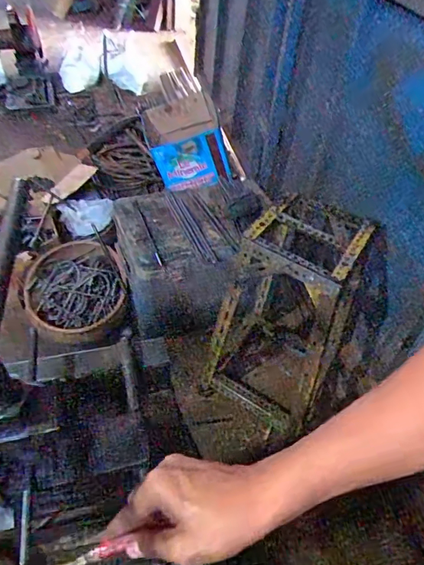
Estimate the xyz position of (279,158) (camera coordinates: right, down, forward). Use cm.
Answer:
(23.0, -42.2, 151.9)

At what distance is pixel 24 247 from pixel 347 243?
40.34 inches

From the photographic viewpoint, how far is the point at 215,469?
33.9cm

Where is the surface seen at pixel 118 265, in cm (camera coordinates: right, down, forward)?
(-29.4, -5.4, 140.6)

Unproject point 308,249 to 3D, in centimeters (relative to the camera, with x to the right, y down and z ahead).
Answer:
(22.1, -7.4, 102.4)

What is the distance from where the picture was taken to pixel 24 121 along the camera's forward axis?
2.49 meters

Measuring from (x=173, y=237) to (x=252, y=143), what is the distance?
1.22 metres

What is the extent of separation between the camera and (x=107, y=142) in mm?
2030

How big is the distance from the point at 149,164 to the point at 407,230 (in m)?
1.27

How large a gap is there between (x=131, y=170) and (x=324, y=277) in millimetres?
1240

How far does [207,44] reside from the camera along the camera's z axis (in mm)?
2475

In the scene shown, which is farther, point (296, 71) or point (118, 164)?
point (118, 164)

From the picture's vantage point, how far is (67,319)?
4.392 feet

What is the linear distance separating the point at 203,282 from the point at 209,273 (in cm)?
3.1

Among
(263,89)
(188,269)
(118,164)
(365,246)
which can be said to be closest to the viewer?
(365,246)

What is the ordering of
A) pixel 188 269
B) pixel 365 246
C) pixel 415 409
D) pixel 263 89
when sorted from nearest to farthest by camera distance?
pixel 415 409 → pixel 365 246 → pixel 188 269 → pixel 263 89

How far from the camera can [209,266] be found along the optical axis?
1.22 metres

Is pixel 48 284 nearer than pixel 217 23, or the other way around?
pixel 48 284

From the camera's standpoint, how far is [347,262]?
100.2 cm

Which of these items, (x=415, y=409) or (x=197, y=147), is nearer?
(x=415, y=409)

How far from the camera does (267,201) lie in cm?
143.3

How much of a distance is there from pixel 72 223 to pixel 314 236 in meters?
0.95

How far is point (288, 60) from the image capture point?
121.9cm
